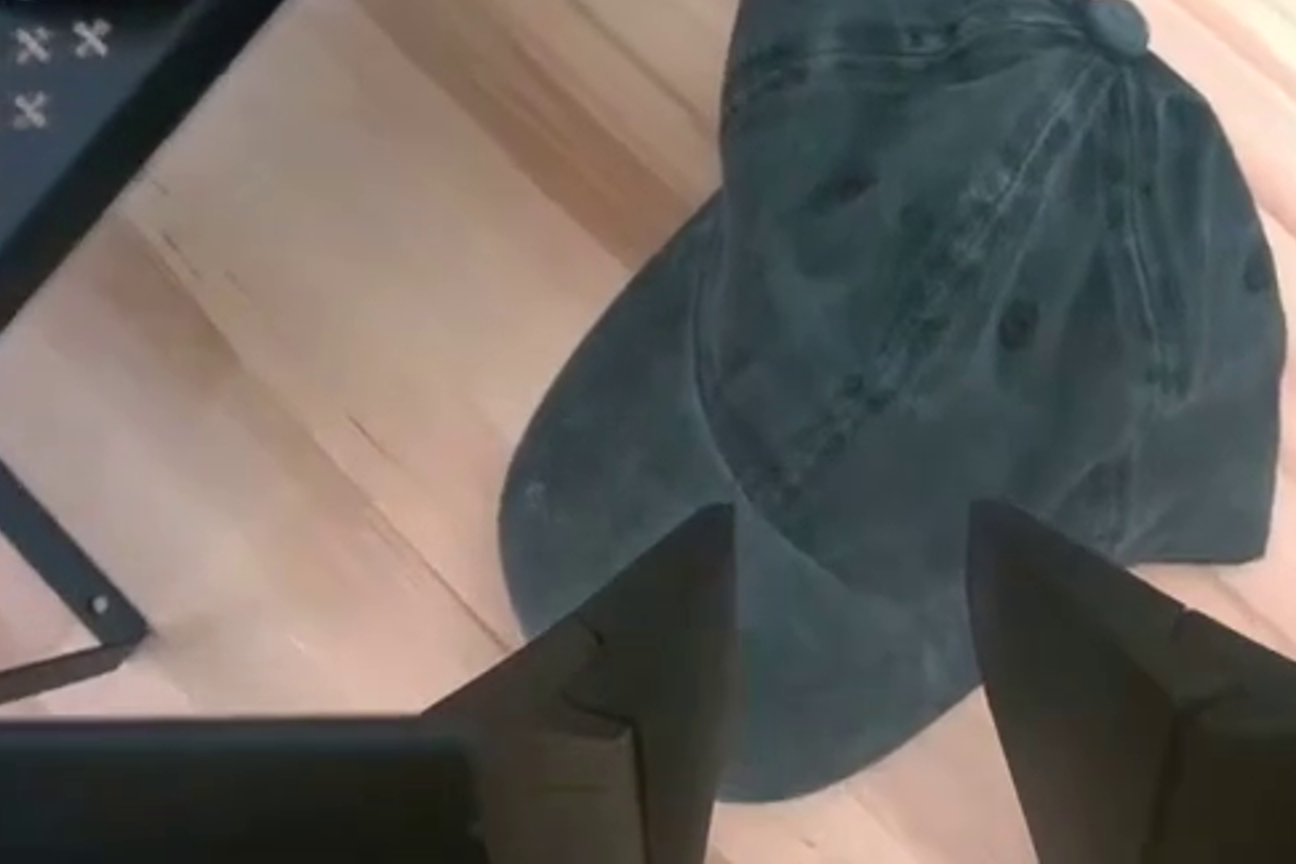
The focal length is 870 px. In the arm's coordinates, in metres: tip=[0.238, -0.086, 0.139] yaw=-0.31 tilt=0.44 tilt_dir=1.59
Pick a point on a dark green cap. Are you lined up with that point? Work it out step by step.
Dark green cap: pixel (1001, 305)
Spot straight below the gripper: (884, 493)
Gap right in the image ≈ 0.026 m
Gap up in the image ≈ 0.042 m
Image right, in the arm's axes = (cos(yaw), sin(yaw)) = (cos(-0.31), sin(-0.31)) = (0.952, -0.305)
Image up, in the arm's axes = (-sin(yaw), cos(yaw)) = (0.305, 0.952)
Move = gap right × image right + gap up × image up = 0.026 × (0.952, -0.305) + 0.042 × (0.305, 0.952) = (0.038, 0.032) m
Target = tip + move = (0.238, -0.086) + (0.038, 0.032) = (0.276, -0.054) m
Length of the move = √(0.038² + 0.032²) = 0.050 m
Lined up (within 0.02 m)? 0.050 ≥ 0.02, so no
